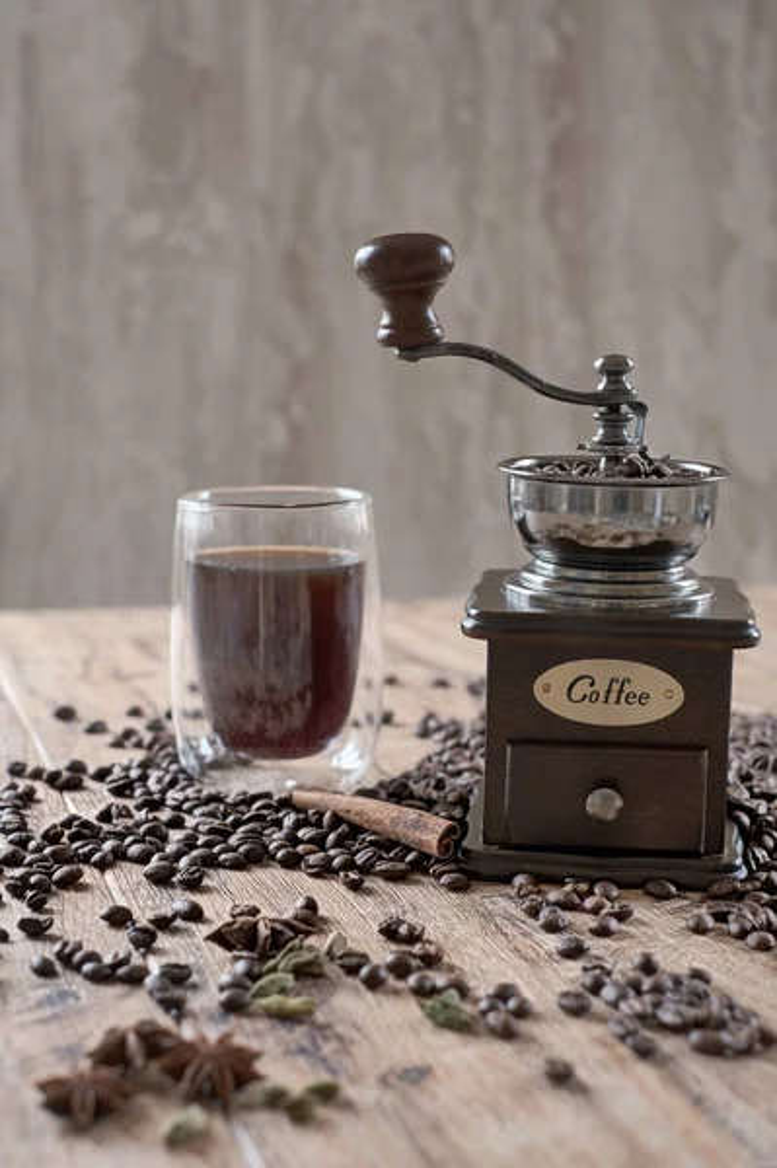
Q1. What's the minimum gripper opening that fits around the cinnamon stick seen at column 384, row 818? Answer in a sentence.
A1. Measured across, the cinnamon stick seen at column 384, row 818 comes to 1.1 centimetres.

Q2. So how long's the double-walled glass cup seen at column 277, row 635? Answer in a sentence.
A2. The span of the double-walled glass cup seen at column 277, row 635 along its longest direction is 10.8 centimetres.

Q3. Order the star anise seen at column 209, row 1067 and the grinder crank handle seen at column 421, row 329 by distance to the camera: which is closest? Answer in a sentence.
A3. Comparing the star anise seen at column 209, row 1067 with the grinder crank handle seen at column 421, row 329, the nearer to the camera is the star anise.

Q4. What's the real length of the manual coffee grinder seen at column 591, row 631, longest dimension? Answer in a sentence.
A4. In the real world, the longest dimension of the manual coffee grinder seen at column 591, row 631 is about 21.4 centimetres.

